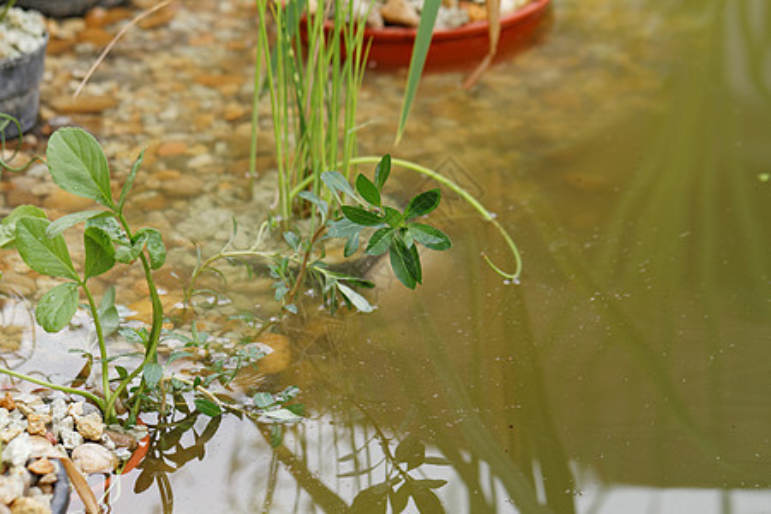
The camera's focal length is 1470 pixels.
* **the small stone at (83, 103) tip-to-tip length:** 5.5 centimeters
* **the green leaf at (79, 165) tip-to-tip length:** 5.2 centimeters
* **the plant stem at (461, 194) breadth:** 0.5 centimeters
